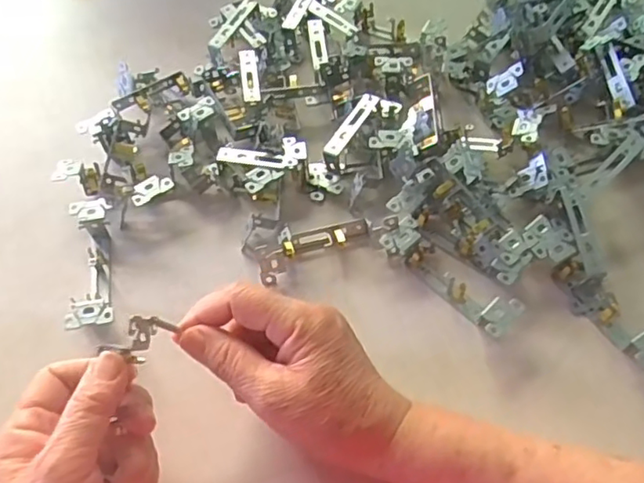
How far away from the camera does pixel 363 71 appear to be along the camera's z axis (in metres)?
0.541

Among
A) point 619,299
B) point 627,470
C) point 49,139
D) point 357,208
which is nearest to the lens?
point 627,470

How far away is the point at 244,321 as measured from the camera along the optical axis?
1.108 ft

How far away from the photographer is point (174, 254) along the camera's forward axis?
456 millimetres

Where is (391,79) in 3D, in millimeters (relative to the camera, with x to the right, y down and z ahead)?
(60, -139, 517)

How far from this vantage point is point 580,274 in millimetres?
426

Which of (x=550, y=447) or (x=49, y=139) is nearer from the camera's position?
(x=550, y=447)

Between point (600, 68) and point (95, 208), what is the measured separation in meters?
0.425

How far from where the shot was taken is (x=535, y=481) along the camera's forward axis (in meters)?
0.303

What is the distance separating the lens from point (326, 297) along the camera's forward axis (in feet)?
1.426

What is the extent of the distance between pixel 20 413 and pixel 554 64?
478mm

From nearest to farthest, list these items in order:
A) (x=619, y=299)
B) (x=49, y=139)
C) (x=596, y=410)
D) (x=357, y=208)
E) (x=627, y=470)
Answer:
(x=627, y=470) < (x=596, y=410) < (x=619, y=299) < (x=357, y=208) < (x=49, y=139)

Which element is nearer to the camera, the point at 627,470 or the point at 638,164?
the point at 627,470

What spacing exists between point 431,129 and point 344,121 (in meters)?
0.070

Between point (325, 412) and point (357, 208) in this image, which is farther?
point (357, 208)

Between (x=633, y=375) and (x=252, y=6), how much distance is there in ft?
1.458

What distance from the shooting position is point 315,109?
535mm

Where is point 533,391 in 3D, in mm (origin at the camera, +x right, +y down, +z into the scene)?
(138, 98, 392)

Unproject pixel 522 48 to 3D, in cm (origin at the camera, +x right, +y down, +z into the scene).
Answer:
(17.3, -16.6, 51.7)

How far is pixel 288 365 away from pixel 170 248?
173 millimetres

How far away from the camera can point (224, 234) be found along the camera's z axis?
46.2 centimetres

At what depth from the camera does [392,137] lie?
0.480m

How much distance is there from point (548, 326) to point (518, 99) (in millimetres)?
186
